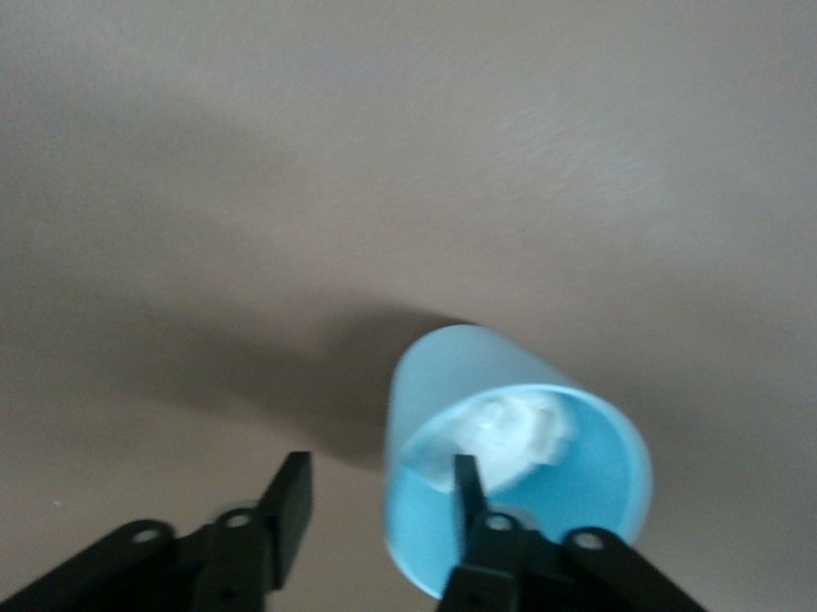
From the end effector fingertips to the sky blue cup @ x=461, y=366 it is 5.1 cm.
